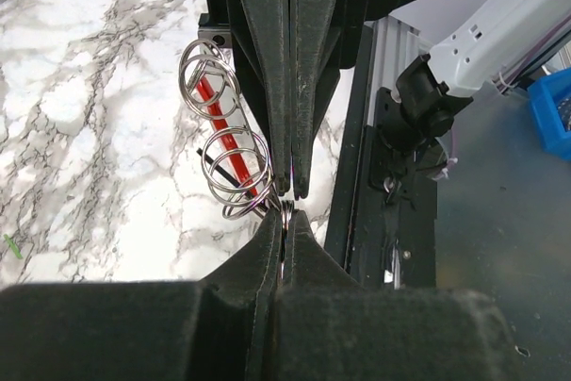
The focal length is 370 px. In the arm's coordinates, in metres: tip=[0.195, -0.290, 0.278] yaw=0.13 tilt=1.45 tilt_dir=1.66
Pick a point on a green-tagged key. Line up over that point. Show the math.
Green-tagged key: pixel (7, 238)
Where the gripper would land: (288, 217)
Error right in the image ≈ -0.184 m
Error up in the image ≈ 0.062 m, ignoring height (the point only appears below the landing spot because of the viewpoint)
Image right, in the arm's axes = (cos(yaw), sin(yaw)) = (cos(0.13), sin(0.13)) = (0.992, 0.130)
Image up, in the arm's axes = (-sin(yaw), cos(yaw)) = (-0.130, 0.992)
Move = error right × image right + error up × image up = -0.184 × (0.992, 0.130) + 0.062 × (-0.130, 0.992) = (-0.191, 0.038) m
Target = tip + move = (0.195, -0.290) + (-0.191, 0.038) = (0.004, -0.252) m
Distance to move = √((-0.191)² + 0.038²) = 0.195 m
Lined up before moving (within 0.02 m)? 0.195 ≥ 0.02, so no
